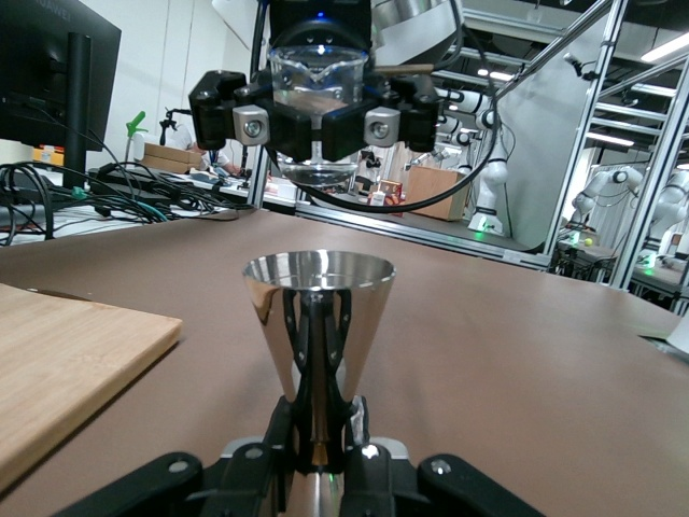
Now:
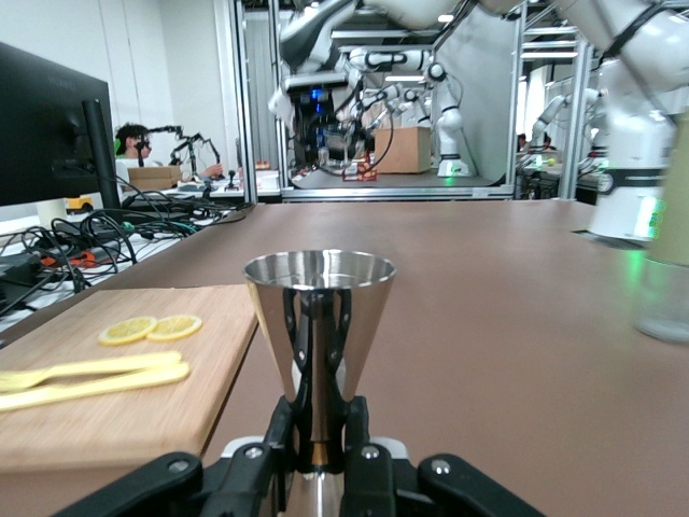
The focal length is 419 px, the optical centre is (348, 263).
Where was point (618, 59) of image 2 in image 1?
out of view
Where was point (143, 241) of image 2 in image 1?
[91, 216]
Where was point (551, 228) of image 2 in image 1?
[610, 325]
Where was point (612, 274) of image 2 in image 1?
out of view
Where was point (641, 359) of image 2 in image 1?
out of view
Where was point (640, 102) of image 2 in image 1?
out of view
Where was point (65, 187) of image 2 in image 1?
[17, 128]
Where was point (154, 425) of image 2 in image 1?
out of view
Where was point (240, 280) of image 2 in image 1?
[159, 302]
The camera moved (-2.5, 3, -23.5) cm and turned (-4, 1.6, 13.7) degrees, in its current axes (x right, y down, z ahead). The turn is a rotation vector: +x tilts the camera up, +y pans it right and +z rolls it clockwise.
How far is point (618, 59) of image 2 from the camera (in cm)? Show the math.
Same point in image 1: out of view, so can't triangulate
Depth by eye ≈ 72.6 cm
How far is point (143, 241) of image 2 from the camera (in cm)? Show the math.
Same point in image 1: (91, 216)
Lens distortion: small
Without the rotation = (91, 216) rotated by (4, -1.6, -13.7) degrees = (66, 251)
Shift in x = 66 - 143 = -77 px
Pixels from centre = 66 - 348 = -282 px
Depth = (focal length · move right - pixels from centre · move ahead) / shift = (419 · (-2.5) - (-282) · (-23.5)) / (-77) = (-1047.5 - 6627) / (-77) = -7674.5 / (-77) = 99.7 cm
